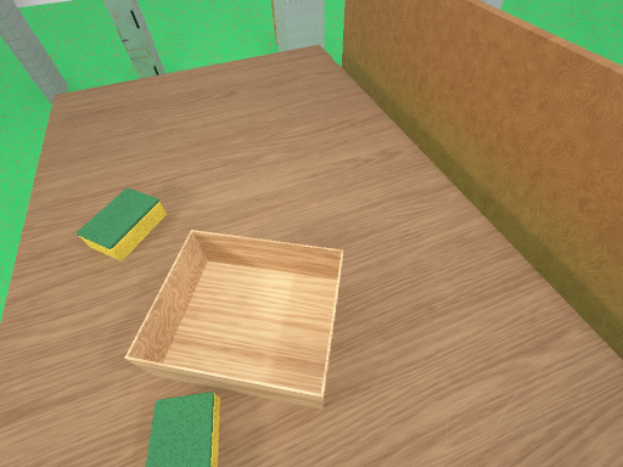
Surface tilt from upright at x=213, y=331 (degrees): 90
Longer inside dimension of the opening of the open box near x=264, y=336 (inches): 8.3
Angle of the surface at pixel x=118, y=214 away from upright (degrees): 90
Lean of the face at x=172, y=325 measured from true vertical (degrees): 1
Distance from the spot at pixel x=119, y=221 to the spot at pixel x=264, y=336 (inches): 11.9
